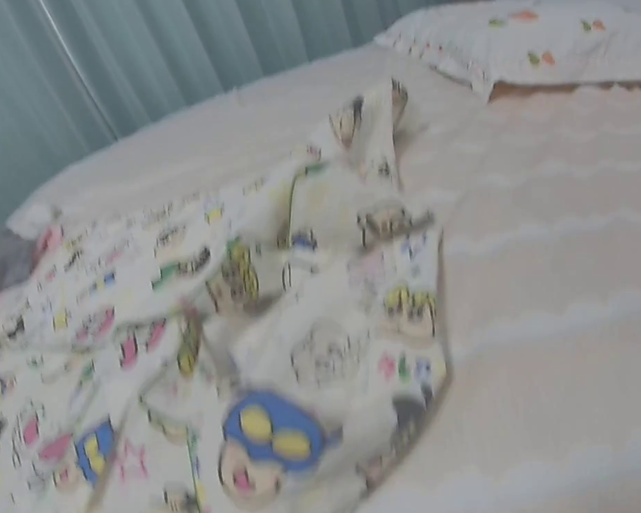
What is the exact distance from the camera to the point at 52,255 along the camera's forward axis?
52.9 centimetres

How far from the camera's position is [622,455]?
0.356 feet

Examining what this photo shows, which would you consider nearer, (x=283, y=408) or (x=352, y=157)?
(x=283, y=408)

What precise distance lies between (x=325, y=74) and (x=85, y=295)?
77.9 centimetres

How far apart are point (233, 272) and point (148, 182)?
1.566 ft

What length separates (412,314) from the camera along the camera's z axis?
183 millimetres

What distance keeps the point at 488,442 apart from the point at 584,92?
1.766ft

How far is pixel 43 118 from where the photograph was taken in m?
1.474

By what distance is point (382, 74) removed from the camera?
708mm

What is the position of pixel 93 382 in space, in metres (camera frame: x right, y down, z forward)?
(-0.157, 0.078, 0.206)

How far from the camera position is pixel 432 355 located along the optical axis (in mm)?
163

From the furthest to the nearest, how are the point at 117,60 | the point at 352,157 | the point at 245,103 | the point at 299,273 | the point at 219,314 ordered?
the point at 117,60
the point at 245,103
the point at 352,157
the point at 299,273
the point at 219,314

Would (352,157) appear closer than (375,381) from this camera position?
No

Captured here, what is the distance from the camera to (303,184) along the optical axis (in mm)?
245

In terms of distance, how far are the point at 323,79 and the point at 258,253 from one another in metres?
0.713

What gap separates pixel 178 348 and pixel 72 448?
3.73 inches

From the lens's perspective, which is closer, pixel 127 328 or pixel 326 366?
pixel 326 366

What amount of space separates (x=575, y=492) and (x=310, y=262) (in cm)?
21.6

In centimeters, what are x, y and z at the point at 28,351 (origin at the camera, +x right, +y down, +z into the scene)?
(-29.4, 7.7, 28.6)

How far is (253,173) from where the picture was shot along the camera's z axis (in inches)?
17.97

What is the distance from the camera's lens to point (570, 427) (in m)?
0.126

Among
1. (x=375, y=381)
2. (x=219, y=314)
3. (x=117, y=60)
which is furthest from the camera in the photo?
(x=117, y=60)

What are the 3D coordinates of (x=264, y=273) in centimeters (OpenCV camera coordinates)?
(-3.9, 1.1, 24.9)
